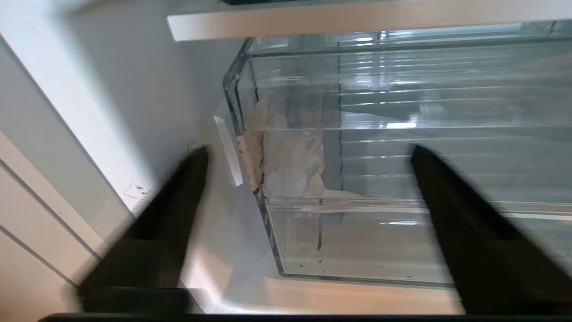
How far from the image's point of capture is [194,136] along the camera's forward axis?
12.7cm
